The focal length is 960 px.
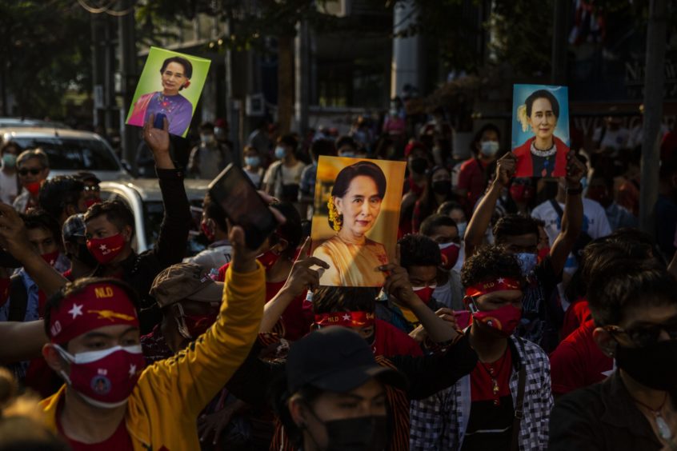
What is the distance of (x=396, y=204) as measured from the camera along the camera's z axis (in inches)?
164

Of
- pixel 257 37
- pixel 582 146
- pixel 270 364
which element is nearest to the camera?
pixel 270 364

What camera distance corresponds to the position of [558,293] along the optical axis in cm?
570

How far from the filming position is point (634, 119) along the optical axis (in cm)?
1503

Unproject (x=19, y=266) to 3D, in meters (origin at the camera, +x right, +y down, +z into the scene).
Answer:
(-1.67, 0.22, 5.03)

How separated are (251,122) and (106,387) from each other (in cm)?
2015

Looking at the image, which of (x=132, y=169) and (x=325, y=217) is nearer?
(x=325, y=217)

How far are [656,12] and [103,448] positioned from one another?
5.51 metres

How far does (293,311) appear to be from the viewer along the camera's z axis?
4742mm

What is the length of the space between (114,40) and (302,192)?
20.3 metres

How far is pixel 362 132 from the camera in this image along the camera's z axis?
21359 mm

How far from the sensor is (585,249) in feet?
16.1

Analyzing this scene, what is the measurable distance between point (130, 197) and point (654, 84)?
179 inches

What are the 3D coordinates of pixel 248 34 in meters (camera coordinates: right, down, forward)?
(-1.38, -2.92, 14.71)

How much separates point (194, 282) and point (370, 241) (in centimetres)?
77

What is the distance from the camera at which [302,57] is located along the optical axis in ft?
62.6

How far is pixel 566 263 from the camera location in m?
6.96

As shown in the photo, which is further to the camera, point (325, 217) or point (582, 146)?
point (582, 146)

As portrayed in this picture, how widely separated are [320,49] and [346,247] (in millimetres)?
35611

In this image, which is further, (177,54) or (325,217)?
(177,54)

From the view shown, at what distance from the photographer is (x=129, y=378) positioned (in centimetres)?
299

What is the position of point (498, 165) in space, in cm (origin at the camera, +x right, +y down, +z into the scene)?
(92, -35, 552)

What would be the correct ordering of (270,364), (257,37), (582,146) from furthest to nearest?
(257,37)
(582,146)
(270,364)
